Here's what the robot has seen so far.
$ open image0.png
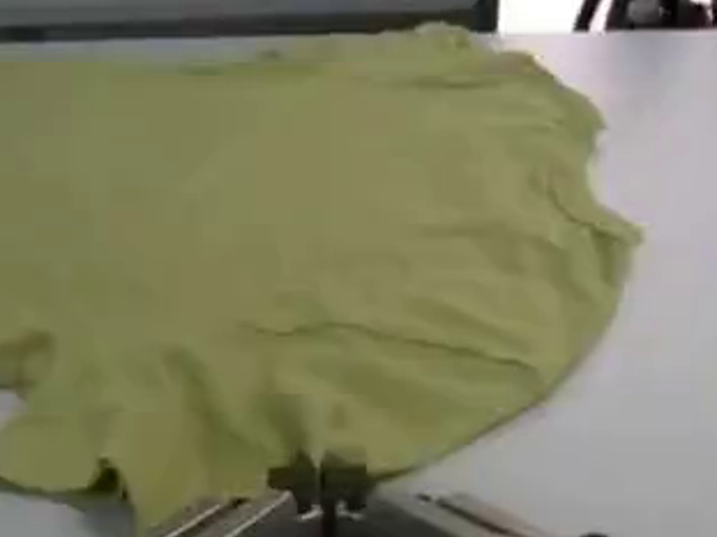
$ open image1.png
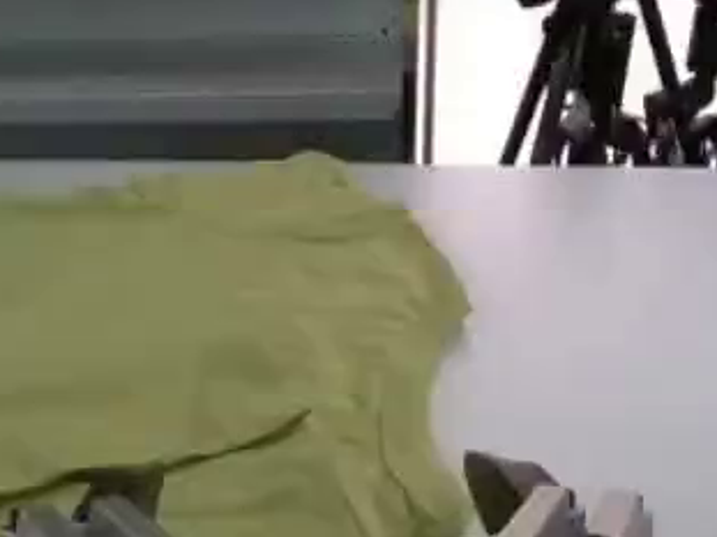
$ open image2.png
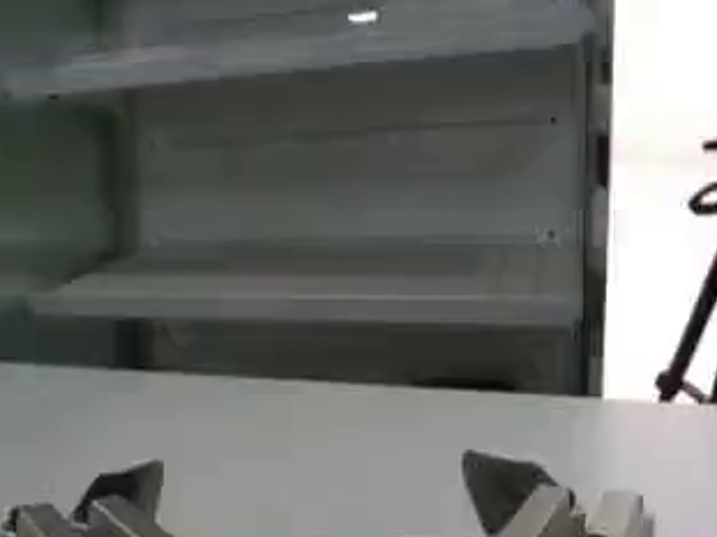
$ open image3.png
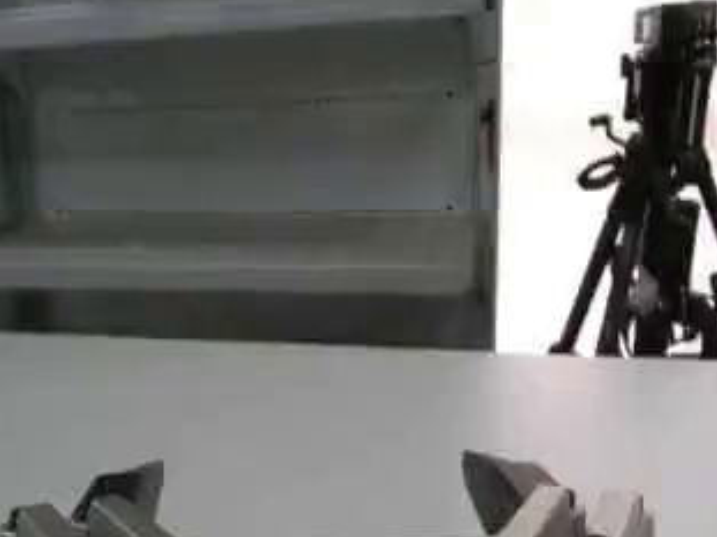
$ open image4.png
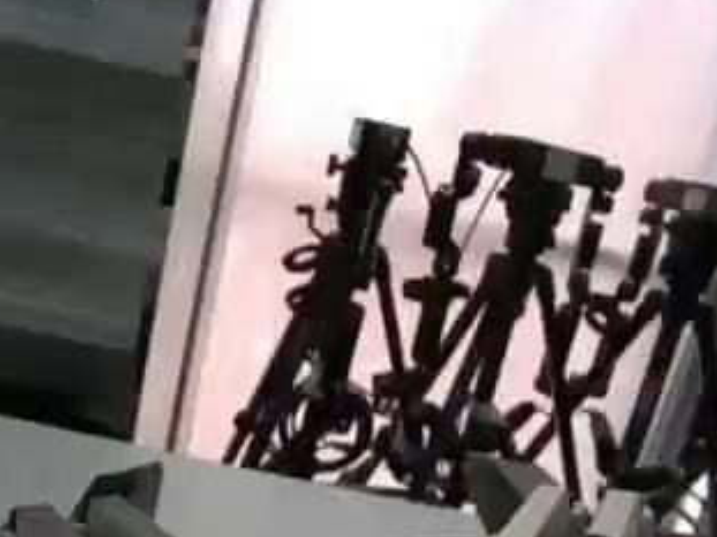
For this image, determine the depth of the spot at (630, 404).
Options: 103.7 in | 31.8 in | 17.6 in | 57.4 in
57.4 in
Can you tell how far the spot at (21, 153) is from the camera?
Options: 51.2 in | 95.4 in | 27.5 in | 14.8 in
51.2 in
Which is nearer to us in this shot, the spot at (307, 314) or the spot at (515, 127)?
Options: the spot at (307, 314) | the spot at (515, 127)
the spot at (307, 314)
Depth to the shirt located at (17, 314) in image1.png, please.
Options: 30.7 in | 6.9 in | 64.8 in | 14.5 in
14.5 in
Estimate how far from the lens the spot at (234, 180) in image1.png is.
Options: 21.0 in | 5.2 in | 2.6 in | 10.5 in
21.0 in
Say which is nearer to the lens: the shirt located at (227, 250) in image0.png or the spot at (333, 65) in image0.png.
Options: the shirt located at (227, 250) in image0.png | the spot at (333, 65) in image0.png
the shirt located at (227, 250) in image0.png
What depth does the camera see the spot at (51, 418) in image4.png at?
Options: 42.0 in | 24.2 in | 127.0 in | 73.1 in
42.0 in
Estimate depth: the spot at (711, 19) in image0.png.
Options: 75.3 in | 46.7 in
46.7 in
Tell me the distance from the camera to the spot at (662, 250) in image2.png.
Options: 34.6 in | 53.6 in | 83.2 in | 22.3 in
53.6 in
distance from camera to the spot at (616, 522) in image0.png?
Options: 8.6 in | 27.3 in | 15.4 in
8.6 in
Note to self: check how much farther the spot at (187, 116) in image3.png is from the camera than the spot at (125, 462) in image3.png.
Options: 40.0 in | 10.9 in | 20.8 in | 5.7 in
40.0 in
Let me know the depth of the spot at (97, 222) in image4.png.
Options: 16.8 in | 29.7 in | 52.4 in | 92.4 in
52.4 in
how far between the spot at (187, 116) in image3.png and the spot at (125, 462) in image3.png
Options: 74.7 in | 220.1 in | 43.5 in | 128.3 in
43.5 in
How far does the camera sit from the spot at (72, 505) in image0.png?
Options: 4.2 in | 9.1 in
9.1 in
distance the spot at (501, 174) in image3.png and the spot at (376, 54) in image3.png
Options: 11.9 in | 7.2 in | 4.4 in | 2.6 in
11.9 in
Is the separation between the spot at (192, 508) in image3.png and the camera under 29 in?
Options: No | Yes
Yes
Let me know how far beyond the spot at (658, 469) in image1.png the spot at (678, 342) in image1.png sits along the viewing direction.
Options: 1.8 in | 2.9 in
2.9 in
